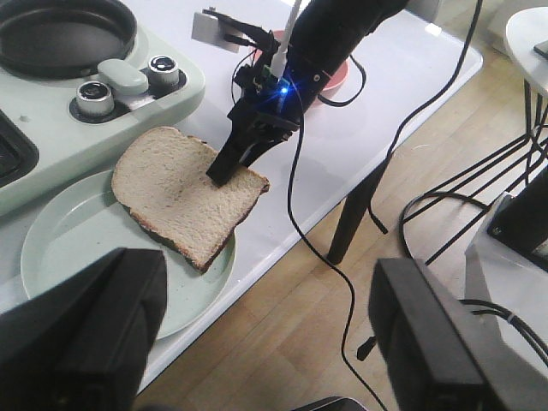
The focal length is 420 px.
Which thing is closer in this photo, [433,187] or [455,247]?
[455,247]

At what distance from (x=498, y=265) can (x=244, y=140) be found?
0.33 m

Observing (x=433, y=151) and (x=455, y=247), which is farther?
(x=433, y=151)

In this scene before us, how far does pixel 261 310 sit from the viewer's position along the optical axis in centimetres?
121.0

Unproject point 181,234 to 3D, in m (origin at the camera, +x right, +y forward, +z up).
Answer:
(-0.087, 0.396, -0.045)

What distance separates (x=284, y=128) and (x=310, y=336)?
946 mm

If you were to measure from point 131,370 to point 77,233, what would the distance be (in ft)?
1.17

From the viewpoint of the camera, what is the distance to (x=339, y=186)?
1.660 ft

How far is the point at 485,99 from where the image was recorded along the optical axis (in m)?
2.06

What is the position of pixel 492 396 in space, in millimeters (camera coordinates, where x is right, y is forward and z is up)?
(36, 69, -34)

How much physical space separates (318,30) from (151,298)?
28.9 cm

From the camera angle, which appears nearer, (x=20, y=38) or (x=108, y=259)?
(x=108, y=259)

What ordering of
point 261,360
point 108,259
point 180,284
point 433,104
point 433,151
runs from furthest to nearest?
1. point 433,151
2. point 261,360
3. point 433,104
4. point 180,284
5. point 108,259

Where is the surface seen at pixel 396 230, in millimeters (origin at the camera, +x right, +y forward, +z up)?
(426, 1471, -154)

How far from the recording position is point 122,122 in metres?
0.43

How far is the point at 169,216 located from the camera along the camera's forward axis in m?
0.40

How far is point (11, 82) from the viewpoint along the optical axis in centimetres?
43.8

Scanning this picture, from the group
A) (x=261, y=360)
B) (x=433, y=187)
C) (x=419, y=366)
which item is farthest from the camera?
(x=433, y=187)

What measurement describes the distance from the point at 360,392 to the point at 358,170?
0.83m

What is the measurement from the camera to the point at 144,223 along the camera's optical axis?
404 mm

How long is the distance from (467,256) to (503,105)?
1.84 meters

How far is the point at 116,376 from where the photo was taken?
7.4 cm

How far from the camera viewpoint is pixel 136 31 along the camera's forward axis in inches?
19.88
